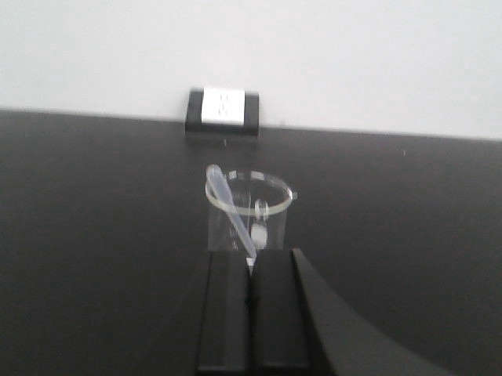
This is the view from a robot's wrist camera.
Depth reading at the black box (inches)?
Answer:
It's roughly 30.0 inches from the lens.
